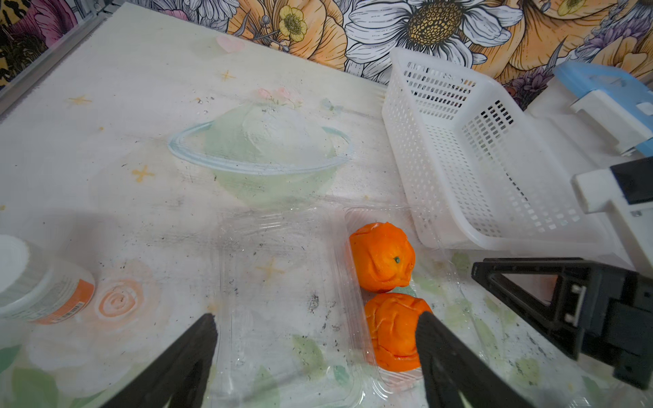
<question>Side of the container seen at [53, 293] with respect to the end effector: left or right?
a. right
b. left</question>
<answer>b. left</answer>
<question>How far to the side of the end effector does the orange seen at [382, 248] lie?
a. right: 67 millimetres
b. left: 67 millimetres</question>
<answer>a. right: 67 millimetres</answer>
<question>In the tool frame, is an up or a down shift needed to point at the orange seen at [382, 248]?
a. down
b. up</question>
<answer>a. down</answer>
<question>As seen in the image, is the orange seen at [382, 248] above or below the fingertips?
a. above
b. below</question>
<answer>a. above</answer>
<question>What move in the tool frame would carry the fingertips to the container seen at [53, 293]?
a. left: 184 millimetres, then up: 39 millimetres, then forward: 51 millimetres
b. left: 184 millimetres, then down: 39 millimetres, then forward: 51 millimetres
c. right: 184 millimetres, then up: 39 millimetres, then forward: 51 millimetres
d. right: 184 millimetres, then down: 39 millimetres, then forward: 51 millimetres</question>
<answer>b. left: 184 millimetres, then down: 39 millimetres, then forward: 51 millimetres</answer>
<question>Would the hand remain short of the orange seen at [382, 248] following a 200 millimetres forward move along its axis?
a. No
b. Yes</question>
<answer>a. No</answer>
